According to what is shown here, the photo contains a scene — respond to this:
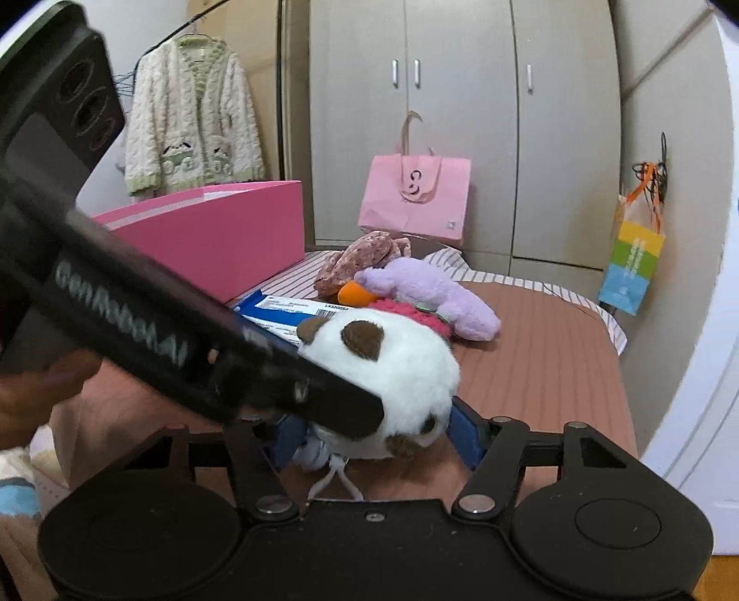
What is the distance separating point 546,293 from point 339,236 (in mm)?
939

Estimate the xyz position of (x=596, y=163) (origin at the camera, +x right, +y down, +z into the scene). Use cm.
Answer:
(68.6, -50.6, 81.1)

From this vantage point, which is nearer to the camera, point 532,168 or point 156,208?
point 156,208

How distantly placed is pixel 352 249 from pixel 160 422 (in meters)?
0.221

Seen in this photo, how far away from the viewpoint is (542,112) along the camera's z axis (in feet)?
2.626

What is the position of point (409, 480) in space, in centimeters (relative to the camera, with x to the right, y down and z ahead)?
(1.7, 7.2, 15.3)

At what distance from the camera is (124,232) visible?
0.207m

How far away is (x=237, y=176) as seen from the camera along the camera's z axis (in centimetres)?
115.9

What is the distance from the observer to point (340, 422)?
100 millimetres

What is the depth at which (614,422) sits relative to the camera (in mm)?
181

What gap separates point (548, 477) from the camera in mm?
140

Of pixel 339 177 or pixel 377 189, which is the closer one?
pixel 377 189

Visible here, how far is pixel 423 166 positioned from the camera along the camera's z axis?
935 mm

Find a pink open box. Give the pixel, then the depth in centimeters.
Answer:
(217, 236), 30.7 centimeters

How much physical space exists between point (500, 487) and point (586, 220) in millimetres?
1123

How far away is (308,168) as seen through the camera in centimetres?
133.9

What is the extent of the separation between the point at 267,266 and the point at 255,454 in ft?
1.145
